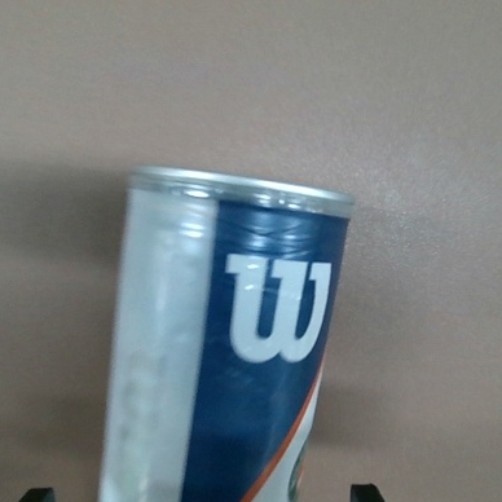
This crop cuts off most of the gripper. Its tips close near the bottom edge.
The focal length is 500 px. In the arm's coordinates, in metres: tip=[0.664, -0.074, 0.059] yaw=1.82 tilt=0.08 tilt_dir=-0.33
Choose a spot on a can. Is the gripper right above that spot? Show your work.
Can: pixel (234, 388)
Where the gripper would land: (204, 494)
Error right in the image ~ 0.011 m
Error up in the image ~ 0.043 m
Image right, in the arm's axes = (cos(yaw), sin(yaw)) = (cos(1.82), sin(1.82)) = (-0.247, 0.969)
Image up, in the arm's axes = (-sin(yaw), cos(yaw)) = (-0.969, -0.247)
Move = error right * image right + error up * image up = 0.011 * (-0.247, 0.969) + 0.043 * (-0.969, -0.247) = (-0.044, 0.000) m
New position = tip + move = (0.664, -0.074) + (-0.044, 0.000) = (0.620, -0.074) m
Distance to move = sqrt((-0.044)**2 + 0.000**2) = 0.044 m
Lined up (within 0.02 m)? 0.044 >= 0.02, so no
